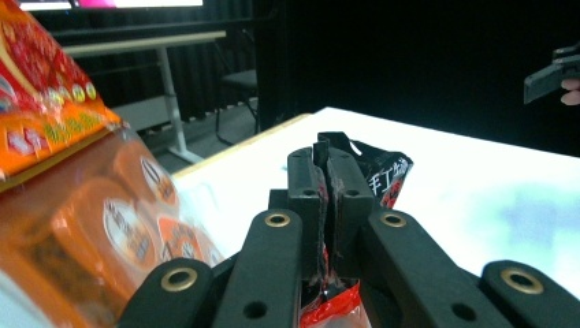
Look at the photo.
[request] Tell me which of the orange packets near <88, 226> and the surface at <545, 118> sits nearer to the lens.
[A] the orange packets near <88, 226>
[B] the surface at <545, 118>
[reply] [A]
[request] The orange packets near <88, 226> and the surface at <112, 155>: distance?
[A] 0.9 inches
[B] 2.4 inches
[C] 1.5 inches
[reply] [B]
[request] How far is the surface at <286, 47> from where the picture was taken?
[A] 106.7 inches
[B] 58.4 inches
[reply] [B]
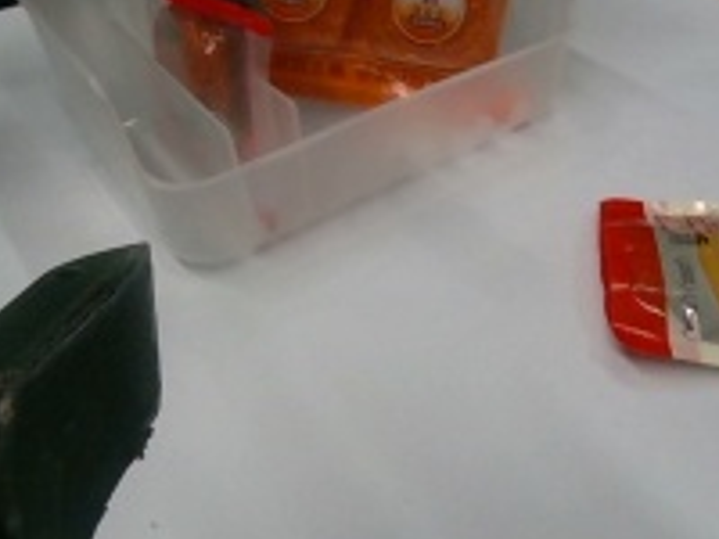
[request] Tell me which of the surface at <23, 41> and the surface at <253, 91> sits nearer to the lens.
[A] the surface at <23, 41>
[B] the surface at <253, 91>
[reply] [B]
[request] The surface at <253, 91> and the bin near <167, 203>: distance?
[A] 0.8 inches
[B] 2.1 inches
[C] 1.3 inches
[reply] [B]
[request] How far is the bin near <167, 203> from where the picture was taken?
[A] 5.5 inches
[B] 54.3 inches
[C] 25.3 inches
[D] 11.8 inches
[reply] [D]
